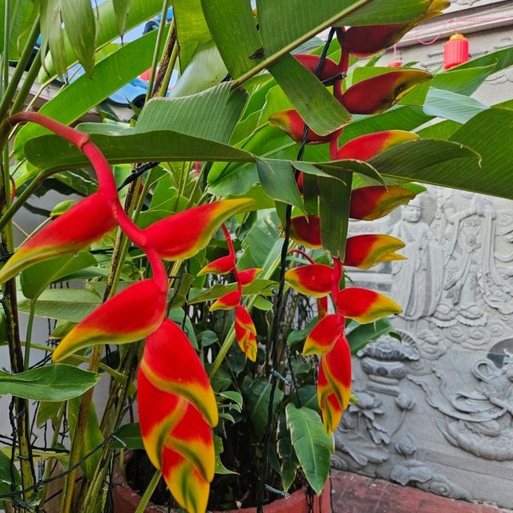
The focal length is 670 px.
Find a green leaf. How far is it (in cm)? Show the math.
Pixel: (94, 86)
Edge pixels: (14, 144), (155, 40)
Span in the image = sqrt((155 - 14)**2 + (144 - 40)**2) = 175 px
Real span ~ 43.7 cm
Distance = focal length * real span / span in the image = 670 * 43.7 / 175 = 167.3 cm
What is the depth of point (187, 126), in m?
1.231
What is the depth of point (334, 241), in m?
1.245
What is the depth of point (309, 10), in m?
1.212
